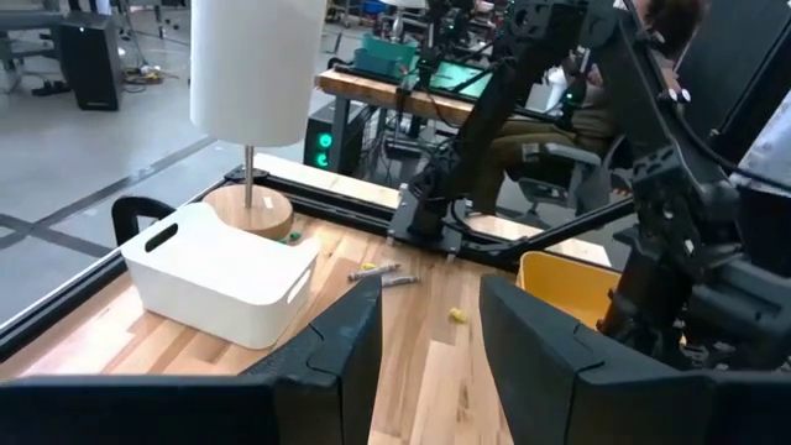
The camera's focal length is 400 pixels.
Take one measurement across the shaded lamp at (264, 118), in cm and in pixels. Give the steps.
Actual span ≈ 14.8 cm
Opposite edges: (191, 117), (306, 120)
Span in pixels = √((306 - 191)² + (120 - 117)²) = 115 px
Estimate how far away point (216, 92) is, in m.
0.490
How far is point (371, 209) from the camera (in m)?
0.751
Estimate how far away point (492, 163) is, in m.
1.926
